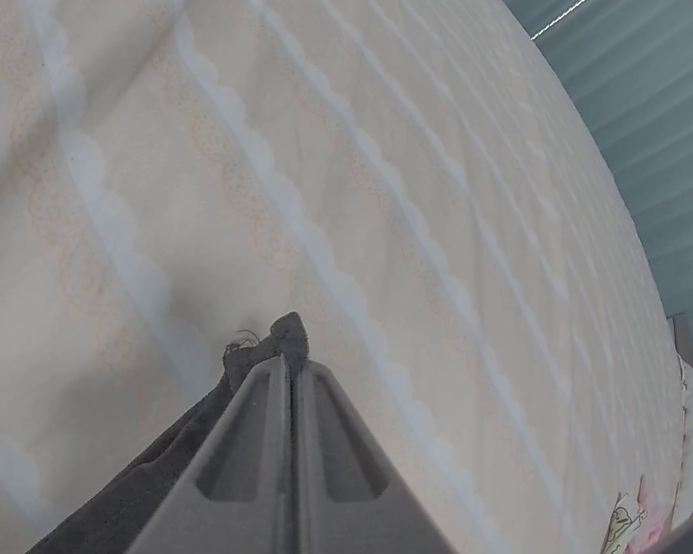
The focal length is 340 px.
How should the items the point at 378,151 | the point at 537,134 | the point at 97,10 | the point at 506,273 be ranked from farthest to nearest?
1. the point at 537,134
2. the point at 506,273
3. the point at 378,151
4. the point at 97,10

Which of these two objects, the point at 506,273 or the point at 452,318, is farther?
the point at 506,273

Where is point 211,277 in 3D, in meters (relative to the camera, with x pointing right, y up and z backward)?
(-0.055, -0.002, -0.135)

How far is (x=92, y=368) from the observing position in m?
0.103

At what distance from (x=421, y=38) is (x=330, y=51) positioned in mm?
163

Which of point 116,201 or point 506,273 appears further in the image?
point 506,273

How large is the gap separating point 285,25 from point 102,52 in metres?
0.129

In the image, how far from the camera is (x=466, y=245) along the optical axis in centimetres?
25.3

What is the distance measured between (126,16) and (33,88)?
6.6 centimetres

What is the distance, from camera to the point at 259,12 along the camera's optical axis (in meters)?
0.179

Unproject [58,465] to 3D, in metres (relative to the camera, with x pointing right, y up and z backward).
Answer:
(-0.092, -0.071, -0.090)

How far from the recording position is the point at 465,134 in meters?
0.299

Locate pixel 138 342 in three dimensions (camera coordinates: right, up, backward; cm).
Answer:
(-7.4, -2.7, -11.4)

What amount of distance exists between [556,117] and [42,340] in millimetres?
798

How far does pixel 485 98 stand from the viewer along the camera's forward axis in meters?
0.364

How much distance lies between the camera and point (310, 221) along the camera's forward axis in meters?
0.171

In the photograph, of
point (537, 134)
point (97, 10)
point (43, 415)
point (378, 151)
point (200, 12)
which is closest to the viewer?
point (43, 415)

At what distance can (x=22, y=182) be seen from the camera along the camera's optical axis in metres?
0.090

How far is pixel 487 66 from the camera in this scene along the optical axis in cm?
41.4

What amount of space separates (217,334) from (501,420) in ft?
0.685

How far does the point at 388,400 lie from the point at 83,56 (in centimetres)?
22.5

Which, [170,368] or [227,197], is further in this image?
[227,197]

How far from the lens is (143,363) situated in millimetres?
114
